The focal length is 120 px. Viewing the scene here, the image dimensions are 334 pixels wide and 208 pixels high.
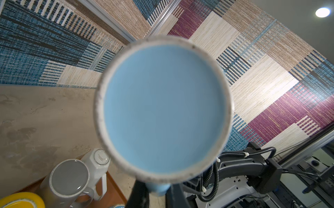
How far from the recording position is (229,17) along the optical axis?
0.633 meters

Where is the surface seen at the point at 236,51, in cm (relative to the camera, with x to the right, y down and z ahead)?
(41.6, -24.7, 63.4)

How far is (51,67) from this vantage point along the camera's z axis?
1.638 ft

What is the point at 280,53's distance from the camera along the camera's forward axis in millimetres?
582

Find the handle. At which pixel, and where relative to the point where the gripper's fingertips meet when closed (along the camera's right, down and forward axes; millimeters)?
[158, 189], offset (0, -7, -33)

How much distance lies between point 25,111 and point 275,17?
1106 mm

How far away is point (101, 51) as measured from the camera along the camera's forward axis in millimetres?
621

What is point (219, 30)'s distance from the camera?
65.1 centimetres

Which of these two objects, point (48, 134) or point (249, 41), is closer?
point (48, 134)

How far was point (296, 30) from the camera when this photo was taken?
0.555 meters

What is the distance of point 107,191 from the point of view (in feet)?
1.264

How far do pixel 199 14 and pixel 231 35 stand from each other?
8.47 inches

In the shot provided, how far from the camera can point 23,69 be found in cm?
42.9

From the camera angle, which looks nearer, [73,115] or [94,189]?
[94,189]

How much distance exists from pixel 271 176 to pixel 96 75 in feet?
2.850

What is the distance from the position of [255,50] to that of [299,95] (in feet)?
0.957

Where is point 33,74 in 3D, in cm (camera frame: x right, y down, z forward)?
(-50.5, -9.6, 46.6)

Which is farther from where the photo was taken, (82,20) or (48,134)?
(82,20)
